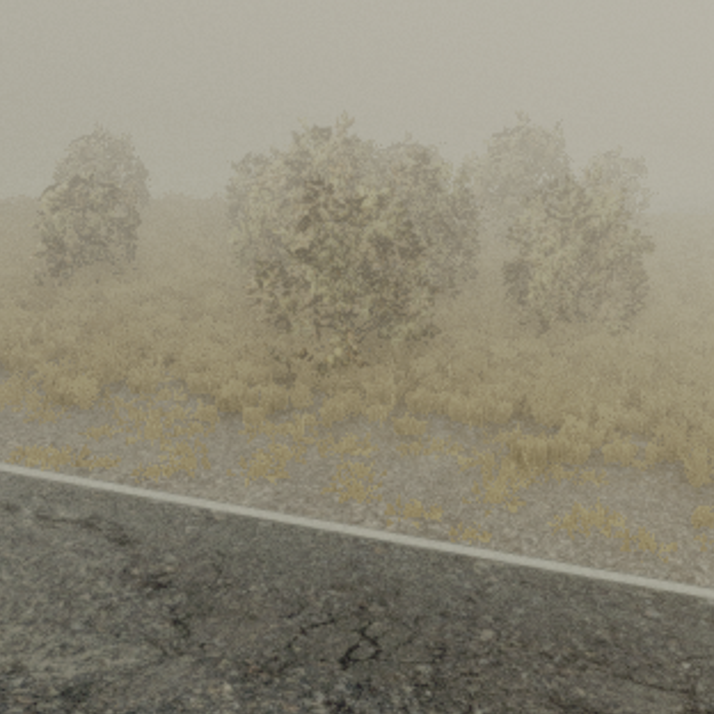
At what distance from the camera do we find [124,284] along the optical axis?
624 inches

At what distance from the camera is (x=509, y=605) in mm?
6475

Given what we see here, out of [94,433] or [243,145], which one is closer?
[94,433]

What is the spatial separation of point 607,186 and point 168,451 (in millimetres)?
9703

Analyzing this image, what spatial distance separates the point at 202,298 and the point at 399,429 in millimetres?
6113

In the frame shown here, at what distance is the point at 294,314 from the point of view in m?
12.7

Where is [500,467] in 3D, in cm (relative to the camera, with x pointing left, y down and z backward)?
(-186, 141, -919)

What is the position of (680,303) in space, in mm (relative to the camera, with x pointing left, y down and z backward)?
(-7076, -1172, -15132)

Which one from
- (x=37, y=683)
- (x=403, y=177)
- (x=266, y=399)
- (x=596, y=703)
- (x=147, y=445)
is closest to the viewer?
(x=596, y=703)

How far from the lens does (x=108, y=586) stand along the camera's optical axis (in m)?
6.95

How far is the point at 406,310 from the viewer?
13.2m

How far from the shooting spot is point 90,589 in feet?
22.7

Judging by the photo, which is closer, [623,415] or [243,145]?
[623,415]

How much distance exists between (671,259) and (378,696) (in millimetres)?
17008

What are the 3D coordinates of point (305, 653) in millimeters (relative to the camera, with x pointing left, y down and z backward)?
(377, 2379, -6012)

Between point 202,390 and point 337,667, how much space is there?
646cm

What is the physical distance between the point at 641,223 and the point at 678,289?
8.82 meters

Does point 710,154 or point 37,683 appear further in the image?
point 710,154

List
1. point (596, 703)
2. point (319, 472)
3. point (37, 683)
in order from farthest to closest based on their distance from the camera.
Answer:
point (319, 472) > point (37, 683) > point (596, 703)

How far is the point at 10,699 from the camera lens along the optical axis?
5739 mm

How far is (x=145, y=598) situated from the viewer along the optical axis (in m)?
6.77

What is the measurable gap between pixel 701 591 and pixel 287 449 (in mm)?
5138
